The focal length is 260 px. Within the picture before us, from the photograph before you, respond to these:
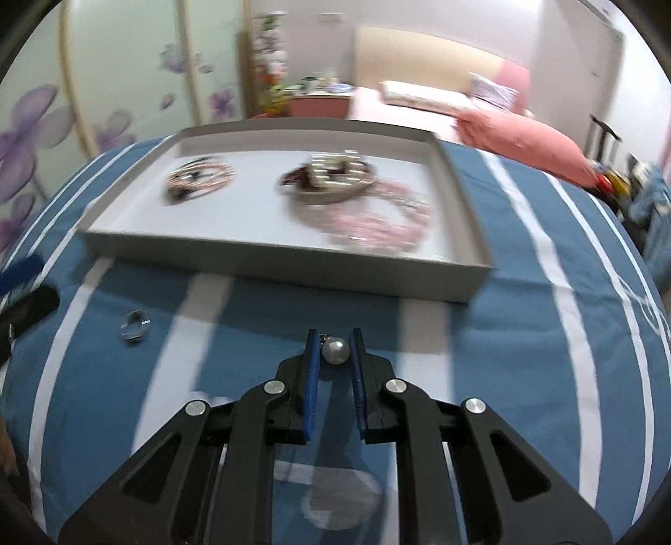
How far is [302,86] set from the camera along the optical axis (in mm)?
1574

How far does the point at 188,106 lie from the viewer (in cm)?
108.1

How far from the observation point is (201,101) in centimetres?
115.1

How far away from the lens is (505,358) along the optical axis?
119 mm

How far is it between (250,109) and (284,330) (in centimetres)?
229.1

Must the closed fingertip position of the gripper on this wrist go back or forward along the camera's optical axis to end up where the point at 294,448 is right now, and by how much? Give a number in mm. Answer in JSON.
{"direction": "back", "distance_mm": 35}

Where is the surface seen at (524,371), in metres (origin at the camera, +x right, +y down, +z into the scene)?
(0.110, 0.058, 0.113)

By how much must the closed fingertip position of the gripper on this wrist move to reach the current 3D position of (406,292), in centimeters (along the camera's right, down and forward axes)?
(3.8, -2.5, 1.1)

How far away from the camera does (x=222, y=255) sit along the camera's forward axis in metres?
0.134

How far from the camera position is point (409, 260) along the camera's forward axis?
119 millimetres

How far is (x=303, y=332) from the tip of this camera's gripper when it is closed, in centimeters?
1.9

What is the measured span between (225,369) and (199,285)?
2.34 inches

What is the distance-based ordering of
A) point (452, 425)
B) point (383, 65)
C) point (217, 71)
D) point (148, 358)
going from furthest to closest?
point (383, 65) > point (217, 71) > point (148, 358) > point (452, 425)

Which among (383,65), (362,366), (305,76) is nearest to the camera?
(362,366)

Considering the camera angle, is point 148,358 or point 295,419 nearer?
point 295,419

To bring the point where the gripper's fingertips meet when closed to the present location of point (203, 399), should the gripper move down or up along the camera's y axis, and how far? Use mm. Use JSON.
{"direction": "down", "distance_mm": 26}

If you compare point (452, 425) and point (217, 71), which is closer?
point (452, 425)

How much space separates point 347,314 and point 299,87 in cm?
203.6

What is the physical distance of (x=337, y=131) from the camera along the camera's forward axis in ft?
0.845

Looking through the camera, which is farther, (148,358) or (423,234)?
(423,234)

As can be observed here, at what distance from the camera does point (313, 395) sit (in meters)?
0.082

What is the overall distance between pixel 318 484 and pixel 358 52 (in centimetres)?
218.8

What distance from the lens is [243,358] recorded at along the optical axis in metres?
0.121

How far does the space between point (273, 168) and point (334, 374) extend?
0.663 feet

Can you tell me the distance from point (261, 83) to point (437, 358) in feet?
7.324

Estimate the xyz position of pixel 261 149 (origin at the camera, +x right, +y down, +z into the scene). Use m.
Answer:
(-0.085, -0.141, 0.266)

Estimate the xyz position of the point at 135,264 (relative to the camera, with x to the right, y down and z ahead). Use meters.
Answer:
(-0.155, -0.006, 0.157)
